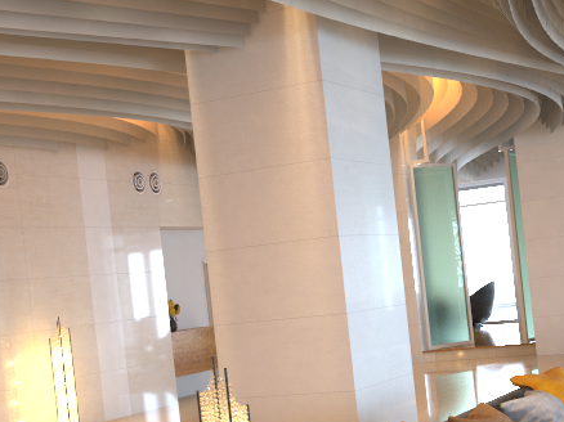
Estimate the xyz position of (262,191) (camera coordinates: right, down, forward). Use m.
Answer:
(-0.16, -0.16, 9.45)

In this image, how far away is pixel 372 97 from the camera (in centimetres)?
1008

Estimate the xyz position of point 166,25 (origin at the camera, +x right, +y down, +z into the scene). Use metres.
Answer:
(-0.87, -1.41, 8.93)

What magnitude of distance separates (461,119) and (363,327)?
9.78m

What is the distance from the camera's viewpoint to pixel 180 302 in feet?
59.2

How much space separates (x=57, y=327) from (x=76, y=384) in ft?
3.38

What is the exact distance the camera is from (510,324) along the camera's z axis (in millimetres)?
24700

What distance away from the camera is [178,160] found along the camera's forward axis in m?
17.6

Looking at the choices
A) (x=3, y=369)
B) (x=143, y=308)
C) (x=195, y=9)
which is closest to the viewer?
(x=195, y=9)

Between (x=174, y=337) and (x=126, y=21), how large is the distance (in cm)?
880

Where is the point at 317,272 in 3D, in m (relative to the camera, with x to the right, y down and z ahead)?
(0.29, 0.50, 9.20)

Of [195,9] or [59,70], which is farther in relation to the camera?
[59,70]

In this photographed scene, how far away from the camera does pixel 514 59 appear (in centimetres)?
1144

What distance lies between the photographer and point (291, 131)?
9330mm

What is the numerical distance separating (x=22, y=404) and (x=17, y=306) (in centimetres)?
118

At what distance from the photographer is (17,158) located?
1440 cm

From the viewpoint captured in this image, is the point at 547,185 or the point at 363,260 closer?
the point at 363,260

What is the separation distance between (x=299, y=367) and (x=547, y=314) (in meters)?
9.61

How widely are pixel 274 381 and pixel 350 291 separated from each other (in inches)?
39.2

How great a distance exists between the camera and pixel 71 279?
14987mm

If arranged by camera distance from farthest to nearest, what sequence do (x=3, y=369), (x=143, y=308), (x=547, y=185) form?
1. (x=547, y=185)
2. (x=143, y=308)
3. (x=3, y=369)

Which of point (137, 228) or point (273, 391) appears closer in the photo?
point (273, 391)

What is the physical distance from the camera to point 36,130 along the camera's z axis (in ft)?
47.2
